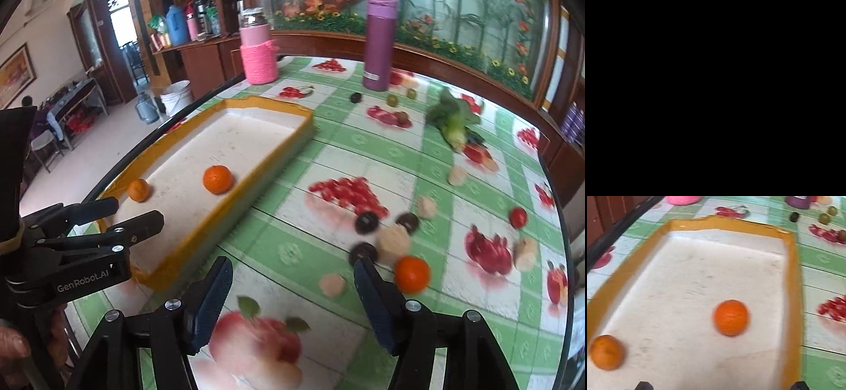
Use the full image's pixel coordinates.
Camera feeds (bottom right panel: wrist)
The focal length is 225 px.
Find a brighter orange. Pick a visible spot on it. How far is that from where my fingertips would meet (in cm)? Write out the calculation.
Where the fingertips would meet: pixel (720, 383), depth ≈ 13.1 cm
Brighter orange: pixel (731, 317), depth ≈ 20.6 cm
Ahead = object depth − fingertip depth = 20.6 − 13.1 = 7.5 cm
Right of the fingertips ≈ 1.0 cm
Down from the fingertips ≈ -4.2 cm
Total distance = √(ahead² + right² + down²) = √(7.5² + 1.0² + (-4.2)²) = 8.7 cm
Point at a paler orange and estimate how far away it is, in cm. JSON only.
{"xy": [607, 352], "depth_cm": 17.5}
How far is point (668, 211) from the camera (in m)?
0.40
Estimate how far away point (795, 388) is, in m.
0.11
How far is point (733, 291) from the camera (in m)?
0.26
